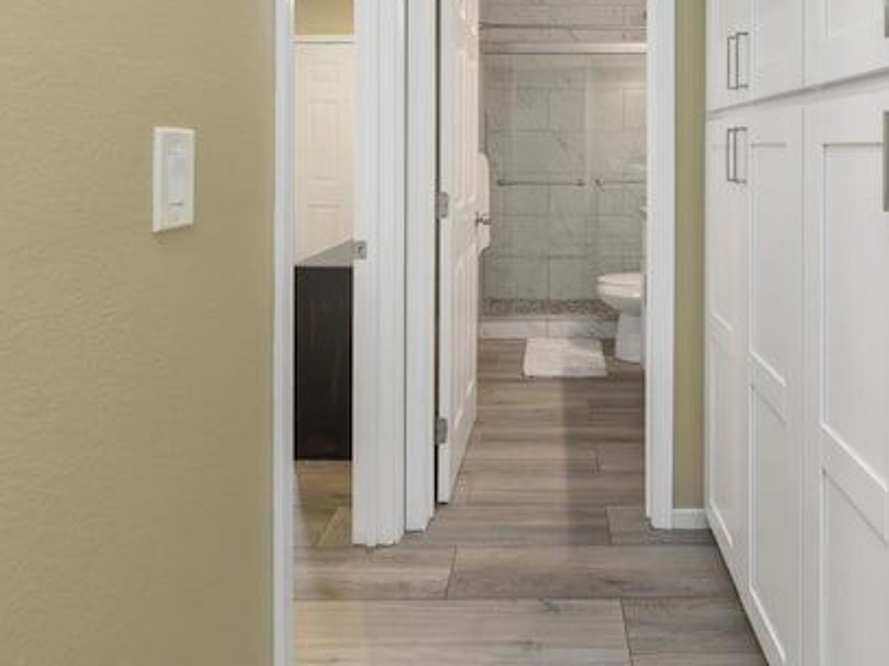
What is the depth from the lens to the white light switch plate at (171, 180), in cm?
117.1
